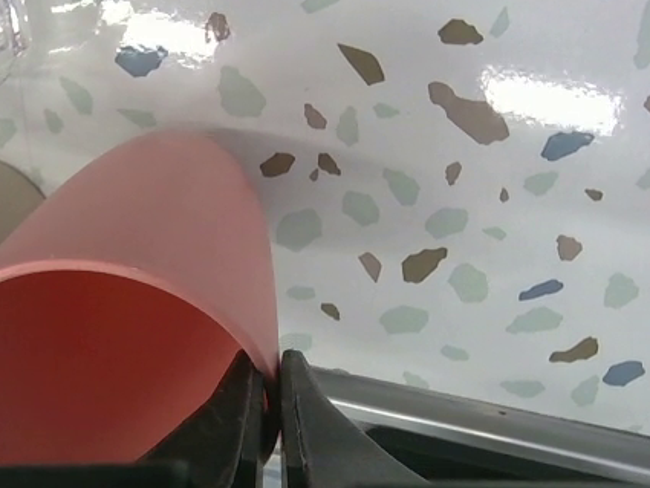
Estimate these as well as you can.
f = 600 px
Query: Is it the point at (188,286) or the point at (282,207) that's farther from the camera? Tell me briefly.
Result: I'd go with the point at (282,207).
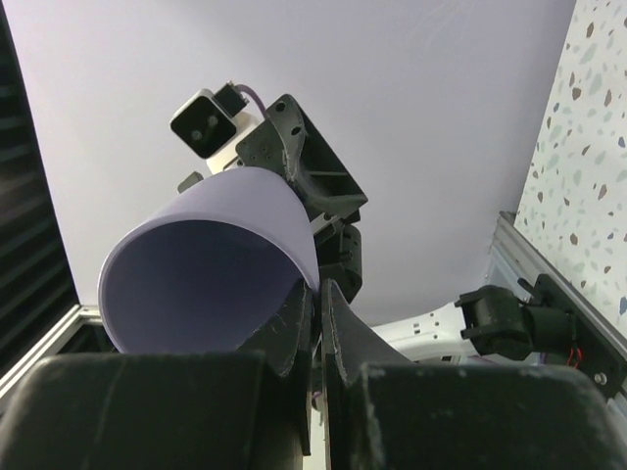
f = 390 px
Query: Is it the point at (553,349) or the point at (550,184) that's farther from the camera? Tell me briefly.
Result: I'd go with the point at (550,184).
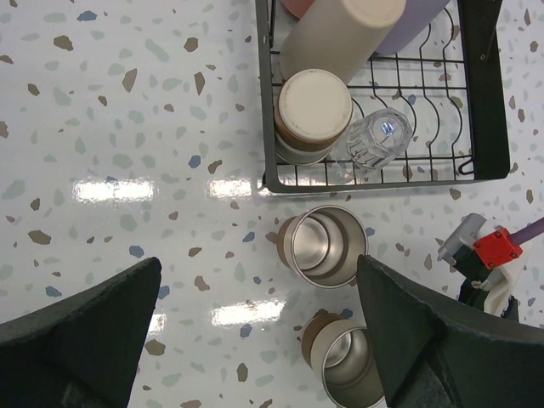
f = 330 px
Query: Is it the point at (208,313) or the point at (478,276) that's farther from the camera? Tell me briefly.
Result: I'd go with the point at (208,313).
